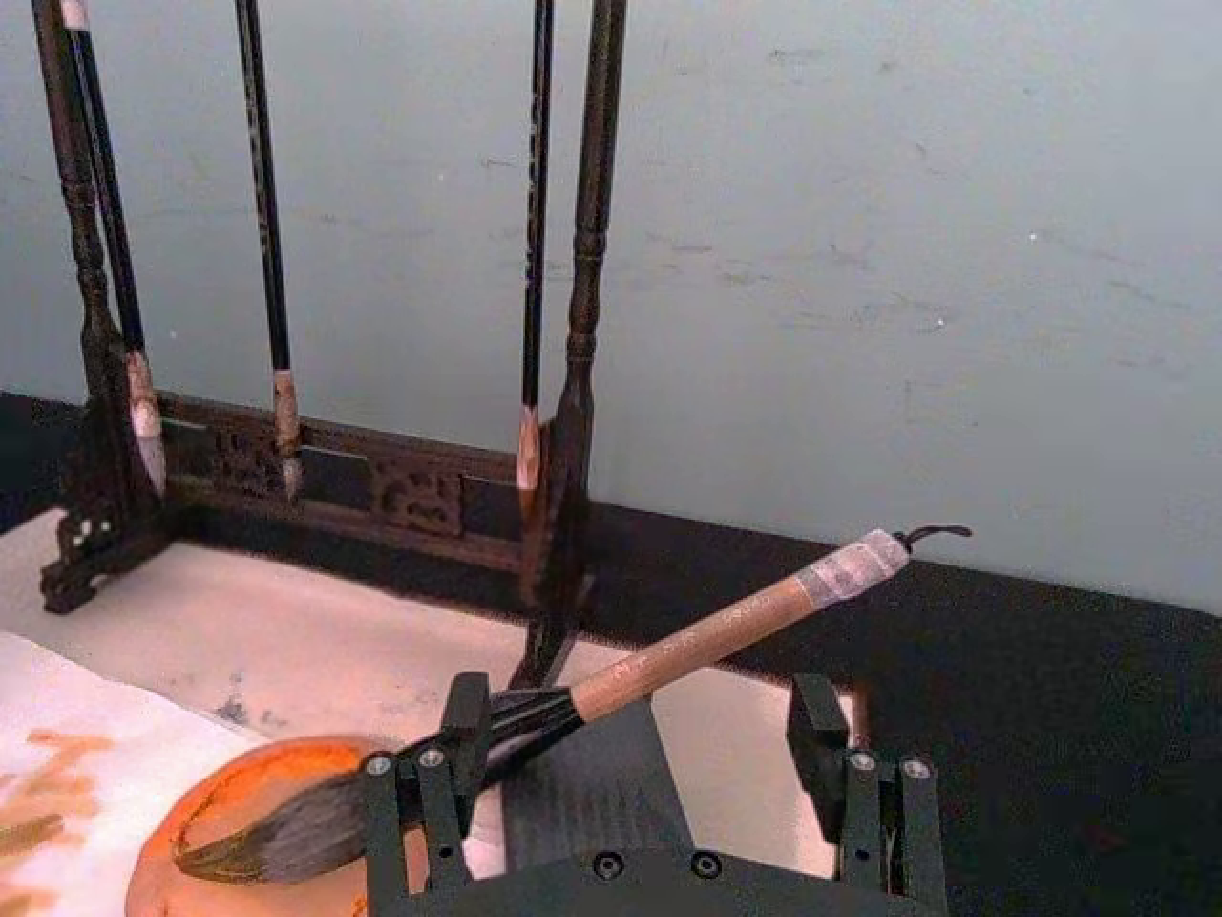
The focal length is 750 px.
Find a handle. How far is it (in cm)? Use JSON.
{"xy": [867, 562], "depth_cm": 23.1}
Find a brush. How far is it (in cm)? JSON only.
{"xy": [312, 835], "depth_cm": 24.6}
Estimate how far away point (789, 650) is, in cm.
39.7
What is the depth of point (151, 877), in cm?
24.2
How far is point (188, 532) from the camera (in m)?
0.455
